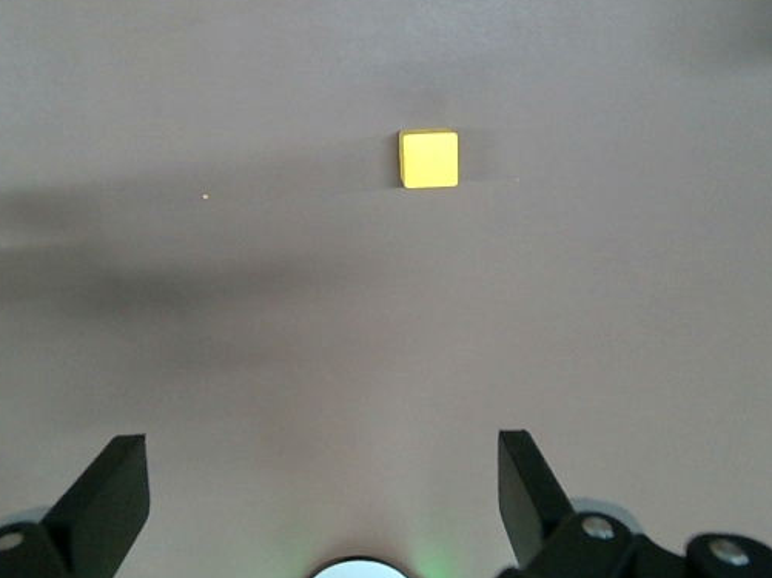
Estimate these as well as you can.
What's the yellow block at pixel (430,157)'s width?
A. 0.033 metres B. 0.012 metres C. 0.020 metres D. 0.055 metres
D
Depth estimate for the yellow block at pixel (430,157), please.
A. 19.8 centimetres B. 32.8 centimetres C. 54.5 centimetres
C
